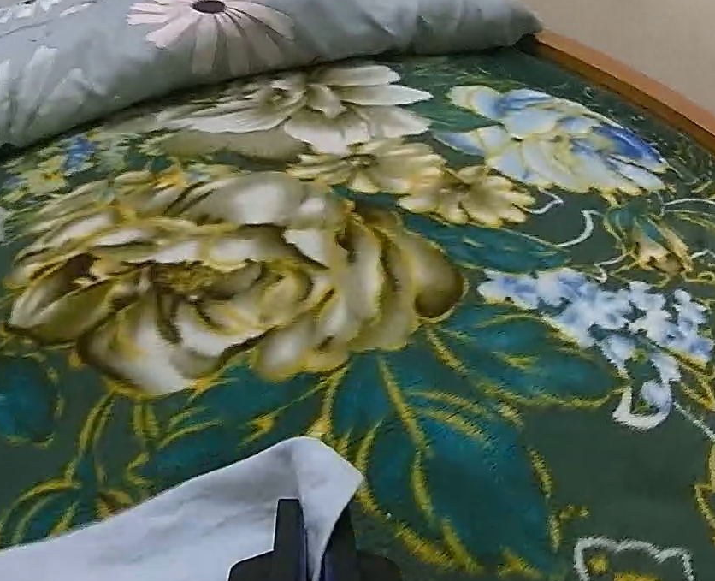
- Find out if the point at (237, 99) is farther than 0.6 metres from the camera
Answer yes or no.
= No
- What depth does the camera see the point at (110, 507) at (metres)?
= 0.147
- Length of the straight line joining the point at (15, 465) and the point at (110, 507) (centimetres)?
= 4.5
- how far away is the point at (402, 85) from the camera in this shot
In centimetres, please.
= 42.9
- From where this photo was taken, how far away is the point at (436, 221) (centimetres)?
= 28.0
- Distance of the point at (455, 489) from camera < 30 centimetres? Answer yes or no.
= Yes
